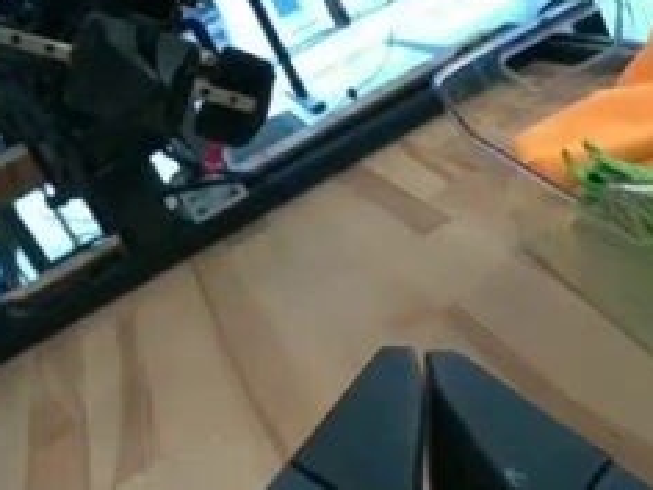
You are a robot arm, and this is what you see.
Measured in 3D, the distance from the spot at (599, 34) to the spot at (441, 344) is 42.6 cm.
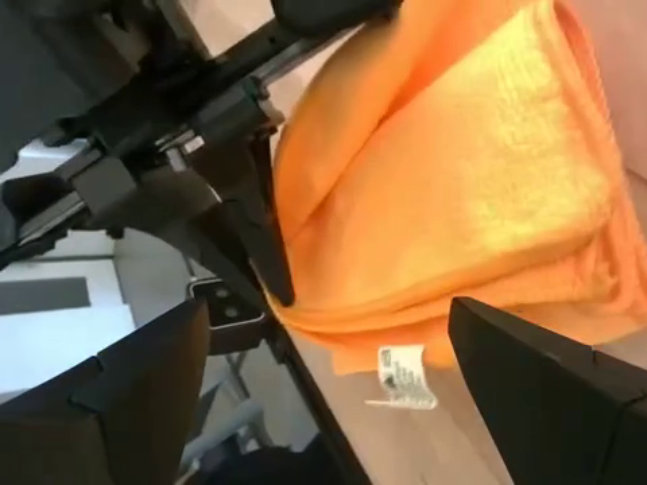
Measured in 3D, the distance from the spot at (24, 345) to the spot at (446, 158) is 400.0 cm.
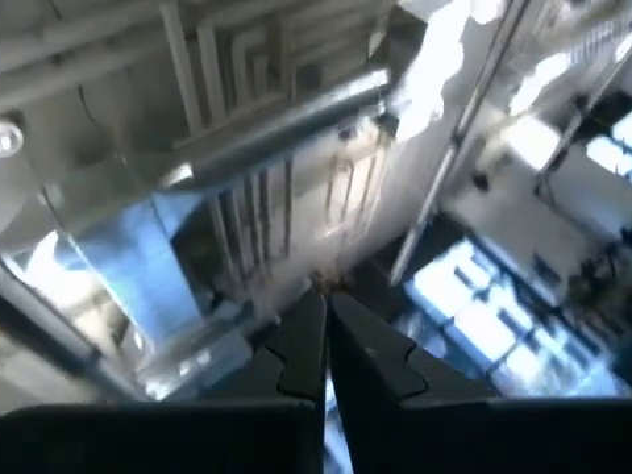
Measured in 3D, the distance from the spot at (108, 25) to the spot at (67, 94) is 26.3 cm.
